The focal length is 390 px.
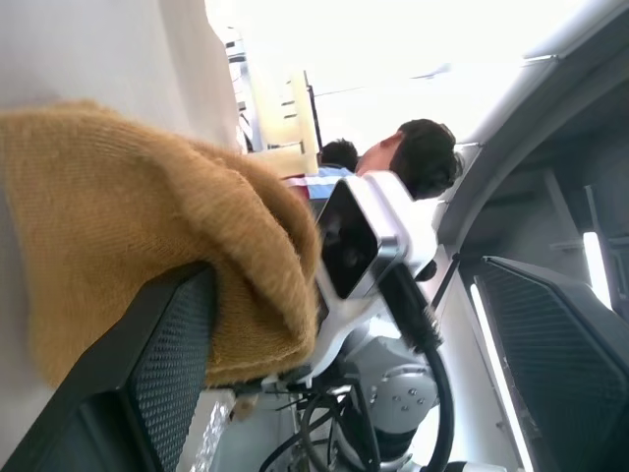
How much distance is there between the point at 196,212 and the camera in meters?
0.084

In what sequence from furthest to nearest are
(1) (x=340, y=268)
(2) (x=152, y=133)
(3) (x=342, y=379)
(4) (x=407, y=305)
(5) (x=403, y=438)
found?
(5) (x=403, y=438), (3) (x=342, y=379), (1) (x=340, y=268), (4) (x=407, y=305), (2) (x=152, y=133)

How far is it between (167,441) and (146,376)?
1.5cm

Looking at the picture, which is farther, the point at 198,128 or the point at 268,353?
the point at 198,128

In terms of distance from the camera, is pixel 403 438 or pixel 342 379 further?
pixel 403 438

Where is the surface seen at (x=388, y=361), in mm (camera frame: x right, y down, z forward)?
(44, 73, 229)

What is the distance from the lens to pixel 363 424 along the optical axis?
0.270 m

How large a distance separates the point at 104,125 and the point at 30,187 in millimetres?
26

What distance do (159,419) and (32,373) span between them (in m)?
0.064

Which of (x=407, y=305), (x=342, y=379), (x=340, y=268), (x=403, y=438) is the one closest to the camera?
(x=407, y=305)

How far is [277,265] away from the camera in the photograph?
0.089m

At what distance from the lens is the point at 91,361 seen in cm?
6.0

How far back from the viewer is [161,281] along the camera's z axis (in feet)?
0.253

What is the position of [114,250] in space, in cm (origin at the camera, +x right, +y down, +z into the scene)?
(-4.9, 0.3, 9.6)

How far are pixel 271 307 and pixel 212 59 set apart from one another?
1.455ft

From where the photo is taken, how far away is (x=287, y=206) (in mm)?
97

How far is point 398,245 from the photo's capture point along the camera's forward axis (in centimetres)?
14.7

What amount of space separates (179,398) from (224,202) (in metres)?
0.040

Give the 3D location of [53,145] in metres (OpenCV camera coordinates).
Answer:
(-0.063, -0.022, 0.092)

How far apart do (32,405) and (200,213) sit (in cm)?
7.3

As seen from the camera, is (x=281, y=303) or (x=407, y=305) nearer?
(x=281, y=303)

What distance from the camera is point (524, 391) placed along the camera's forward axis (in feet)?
0.267

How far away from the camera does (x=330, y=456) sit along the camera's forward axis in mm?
309
